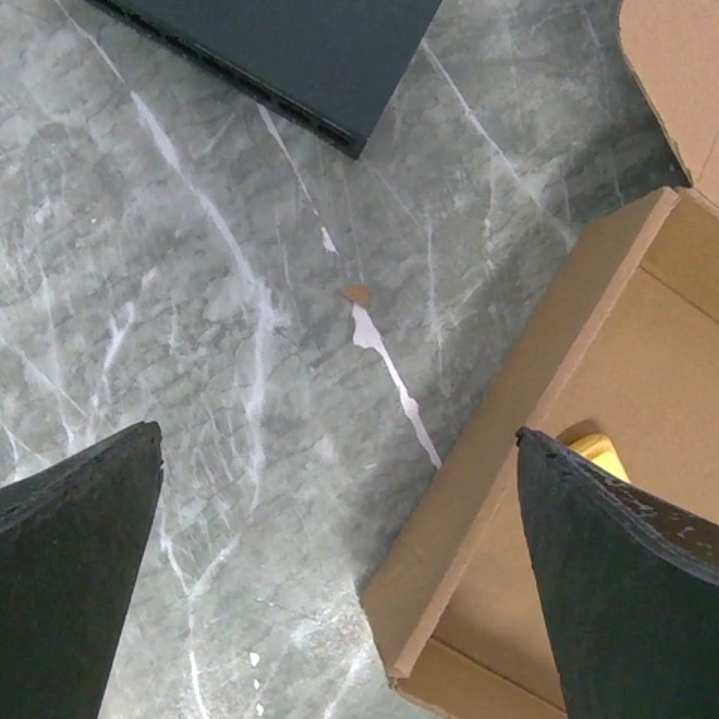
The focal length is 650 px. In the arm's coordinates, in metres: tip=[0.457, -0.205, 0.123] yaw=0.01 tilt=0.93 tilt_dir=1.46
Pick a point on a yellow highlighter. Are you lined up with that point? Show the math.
Yellow highlighter: at (596, 441)
Spot straight below the gripper: (305, 415)
Offset right in the picture ≈ 0.116 m
Offset up in the picture ≈ -0.009 m
Picture right, in the arm's axes = (cos(yaw), sin(yaw)) = (cos(0.01), sin(0.01)) = (1.000, 0.010)
Picture up, in the arm's axes = (-sin(yaw), cos(yaw)) = (-0.010, 1.000)
Move = offset right × picture right + offset up × picture up = 0.116 × (1.000, 0.010) + (-0.009) × (-0.010, 1.000) = (0.116, -0.008) m
Goal = tip + move = (0.457, -0.205) + (0.116, -0.008) = (0.573, -0.213) m
Distance to move = √(0.116² + (-0.008)²) = 0.116 m
Lined up (within 0.02 m)? 0.116 ≥ 0.02, so no
